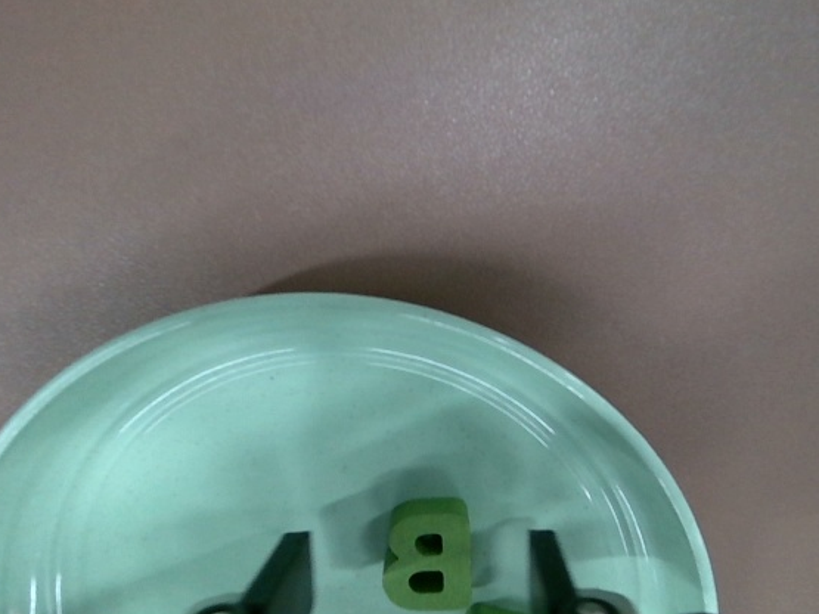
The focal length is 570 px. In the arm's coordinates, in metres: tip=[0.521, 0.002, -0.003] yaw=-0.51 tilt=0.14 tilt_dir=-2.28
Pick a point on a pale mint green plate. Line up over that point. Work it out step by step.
Pale mint green plate: pixel (232, 425)
Spot straight below the gripper: (418, 555)
Offset right in the picture: about -0.049 m
Offset up in the picture: about 0.040 m
Picture right, in the arm's axes = (cos(yaw), sin(yaw)) = (cos(-0.51), sin(-0.51)) = (0.873, -0.488)
Picture up, in the arm's axes = (-sin(yaw), cos(yaw)) = (0.488, 0.873)
Move = offset right * picture right + offset up * picture up = -0.049 * (0.873, -0.488) + 0.040 * (0.488, 0.873) = (-0.023, 0.059) m
Target = tip + move = (0.521, 0.002) + (-0.023, 0.059) = (0.498, 0.061) m
Length of the move = sqrt((-0.023)^2 + 0.059^2) = 0.063 m
Lined up before moving (within 0.02 m)? 0.063 >= 0.02, so no
